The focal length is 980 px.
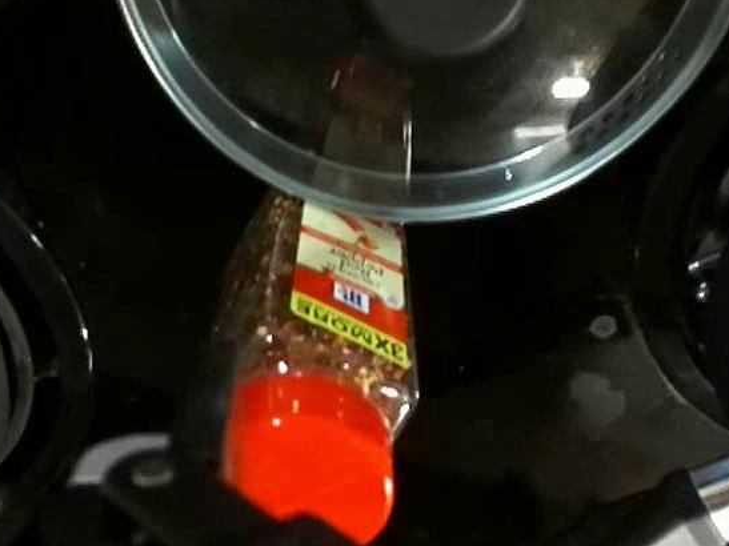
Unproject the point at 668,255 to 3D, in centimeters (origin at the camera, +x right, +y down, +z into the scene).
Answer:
(12.6, -0.7, 41.0)

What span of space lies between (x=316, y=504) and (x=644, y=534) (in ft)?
0.529

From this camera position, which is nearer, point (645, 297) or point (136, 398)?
point (645, 297)

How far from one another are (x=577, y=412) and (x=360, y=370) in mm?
192

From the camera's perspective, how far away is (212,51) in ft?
1.163

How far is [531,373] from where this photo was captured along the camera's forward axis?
0.440m

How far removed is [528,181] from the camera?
361 millimetres

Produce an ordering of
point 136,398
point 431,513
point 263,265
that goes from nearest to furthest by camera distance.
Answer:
point 263,265 < point 136,398 < point 431,513

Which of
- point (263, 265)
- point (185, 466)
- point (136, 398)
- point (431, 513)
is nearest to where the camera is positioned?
point (185, 466)

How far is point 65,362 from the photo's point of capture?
1.412 feet

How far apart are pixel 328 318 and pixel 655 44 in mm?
161

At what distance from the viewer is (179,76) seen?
1.119ft

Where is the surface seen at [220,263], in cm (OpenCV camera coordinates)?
(-6.1, -0.4, 41.3)

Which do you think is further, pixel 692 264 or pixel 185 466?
pixel 692 264

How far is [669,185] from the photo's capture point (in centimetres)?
39.4

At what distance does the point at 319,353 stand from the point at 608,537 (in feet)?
0.525

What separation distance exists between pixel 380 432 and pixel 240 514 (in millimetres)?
172

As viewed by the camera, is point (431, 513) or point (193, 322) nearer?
point (193, 322)

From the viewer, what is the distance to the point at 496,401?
1.471 ft

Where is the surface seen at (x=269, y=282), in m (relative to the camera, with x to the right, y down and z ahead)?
(-0.030, 0.003, 0.310)

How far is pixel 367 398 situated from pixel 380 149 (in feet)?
0.403

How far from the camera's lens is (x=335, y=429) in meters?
0.264

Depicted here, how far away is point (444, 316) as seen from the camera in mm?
425
